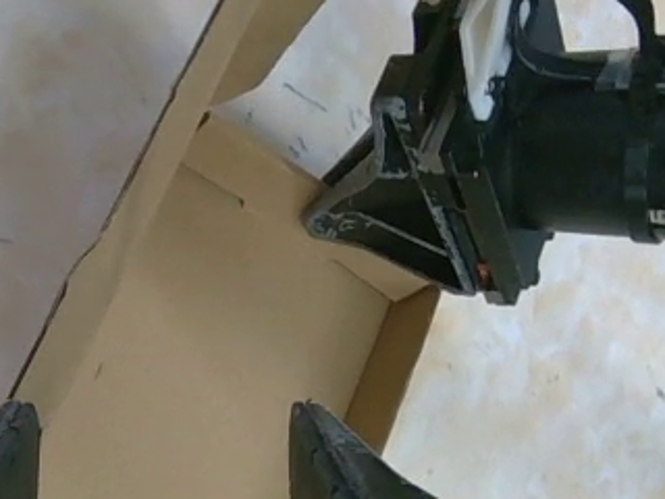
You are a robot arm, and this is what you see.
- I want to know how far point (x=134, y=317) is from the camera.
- 35.6 centimetres.
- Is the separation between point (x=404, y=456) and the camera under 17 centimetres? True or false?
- False.
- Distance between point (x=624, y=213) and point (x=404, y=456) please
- 18.4 centimetres.
